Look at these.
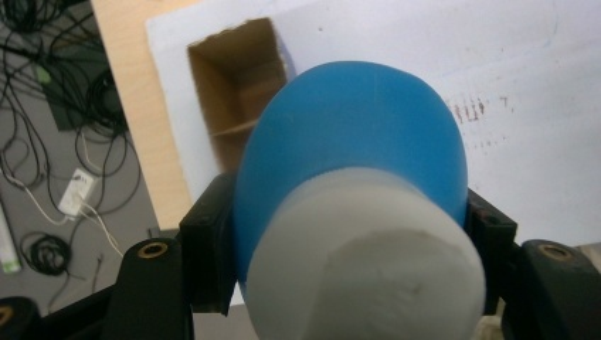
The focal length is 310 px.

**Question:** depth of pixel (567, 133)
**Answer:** 17.4 inches

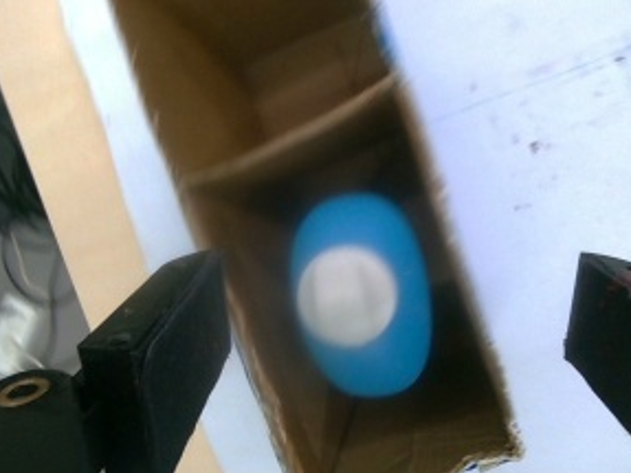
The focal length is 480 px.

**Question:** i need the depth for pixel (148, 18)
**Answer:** 9.6 inches

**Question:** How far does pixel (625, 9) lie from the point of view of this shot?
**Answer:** 11.8 inches

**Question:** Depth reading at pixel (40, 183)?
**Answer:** 17.4 inches

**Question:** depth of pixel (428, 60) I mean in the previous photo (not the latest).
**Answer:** 18.1 inches

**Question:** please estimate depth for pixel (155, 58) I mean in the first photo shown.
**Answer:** 20.8 inches

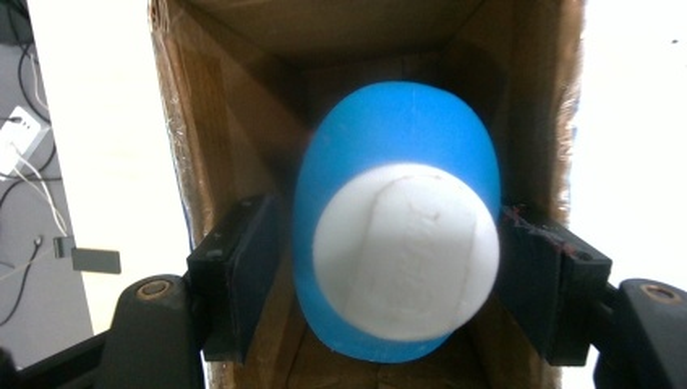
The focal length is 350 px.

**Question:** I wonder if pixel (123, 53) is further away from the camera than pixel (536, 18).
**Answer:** yes

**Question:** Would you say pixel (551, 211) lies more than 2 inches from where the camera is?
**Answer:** yes

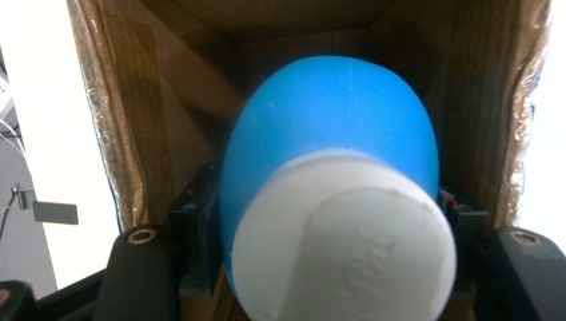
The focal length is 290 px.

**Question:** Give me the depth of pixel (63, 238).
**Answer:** 12.1 inches

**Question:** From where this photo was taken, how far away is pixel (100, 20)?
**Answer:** 2.8 inches

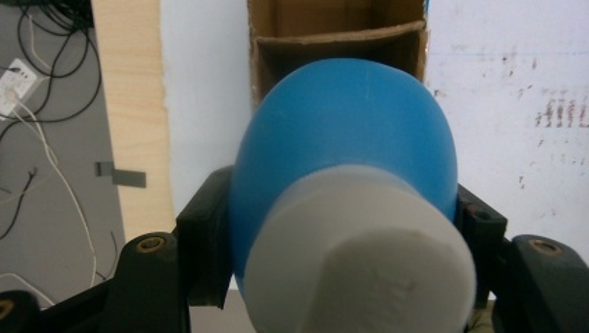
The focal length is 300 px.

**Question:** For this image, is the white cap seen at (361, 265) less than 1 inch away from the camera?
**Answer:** no

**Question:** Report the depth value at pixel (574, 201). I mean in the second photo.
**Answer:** 12.3 inches

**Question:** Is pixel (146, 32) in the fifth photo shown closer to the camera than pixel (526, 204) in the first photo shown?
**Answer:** yes

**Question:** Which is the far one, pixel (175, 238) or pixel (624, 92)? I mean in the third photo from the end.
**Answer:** pixel (175, 238)

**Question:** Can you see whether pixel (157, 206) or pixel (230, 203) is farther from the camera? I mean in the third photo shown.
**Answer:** pixel (157, 206)

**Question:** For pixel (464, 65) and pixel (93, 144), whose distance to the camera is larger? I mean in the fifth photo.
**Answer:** pixel (93, 144)

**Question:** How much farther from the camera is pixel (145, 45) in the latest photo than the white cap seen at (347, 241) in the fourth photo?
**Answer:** 12.1 inches

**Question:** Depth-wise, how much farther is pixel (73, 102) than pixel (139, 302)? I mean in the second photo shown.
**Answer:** 13.7 inches

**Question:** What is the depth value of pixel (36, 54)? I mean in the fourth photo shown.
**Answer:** 10.3 inches

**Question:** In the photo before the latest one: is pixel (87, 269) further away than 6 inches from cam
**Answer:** yes

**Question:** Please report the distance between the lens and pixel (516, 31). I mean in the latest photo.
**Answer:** 12.3 inches

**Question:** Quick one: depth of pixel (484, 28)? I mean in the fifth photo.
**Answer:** 12.4 inches

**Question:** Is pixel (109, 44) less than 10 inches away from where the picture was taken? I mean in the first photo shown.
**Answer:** no

